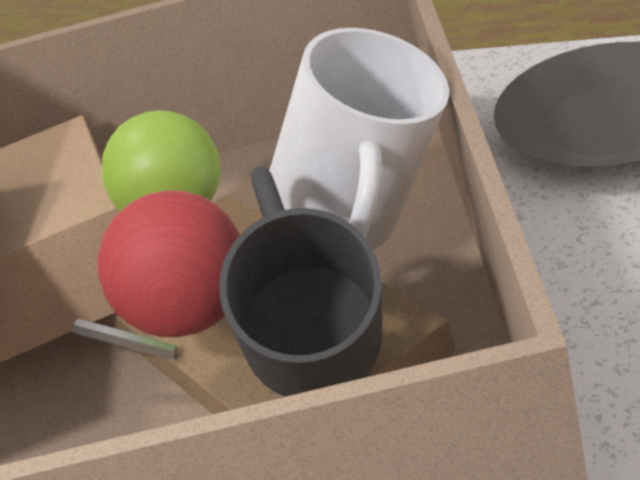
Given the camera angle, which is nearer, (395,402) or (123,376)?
(395,402)

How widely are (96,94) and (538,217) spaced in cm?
30.9

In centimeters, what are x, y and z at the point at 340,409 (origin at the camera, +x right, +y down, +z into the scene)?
(0.8, 6.3, 43.2)

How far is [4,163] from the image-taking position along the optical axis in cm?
72.6

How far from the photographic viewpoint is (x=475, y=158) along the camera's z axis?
0.531 metres

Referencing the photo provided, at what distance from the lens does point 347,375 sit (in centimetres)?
53.8

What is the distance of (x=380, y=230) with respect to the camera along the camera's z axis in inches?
23.86

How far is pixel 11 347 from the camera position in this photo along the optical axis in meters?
0.643

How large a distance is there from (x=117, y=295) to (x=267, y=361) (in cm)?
8.4

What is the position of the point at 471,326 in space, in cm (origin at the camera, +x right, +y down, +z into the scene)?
(8.0, 4.6, 61.7)

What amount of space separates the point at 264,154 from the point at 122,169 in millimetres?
217

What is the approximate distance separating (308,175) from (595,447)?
0.189m

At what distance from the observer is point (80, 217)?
2.063 ft

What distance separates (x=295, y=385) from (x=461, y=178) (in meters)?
0.185

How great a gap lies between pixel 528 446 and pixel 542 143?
0.310 meters

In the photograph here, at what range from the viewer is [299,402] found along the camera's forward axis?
0.434 m

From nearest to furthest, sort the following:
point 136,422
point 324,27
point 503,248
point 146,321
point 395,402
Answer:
point 395,402
point 503,248
point 146,321
point 136,422
point 324,27

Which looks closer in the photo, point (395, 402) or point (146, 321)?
point (395, 402)

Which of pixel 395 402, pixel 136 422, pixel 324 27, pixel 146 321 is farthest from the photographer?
pixel 324 27

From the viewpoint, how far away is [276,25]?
2.513 ft

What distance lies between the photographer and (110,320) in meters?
0.675

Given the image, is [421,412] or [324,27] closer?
[421,412]

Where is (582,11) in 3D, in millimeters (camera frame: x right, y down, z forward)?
(534, -465, 2367)
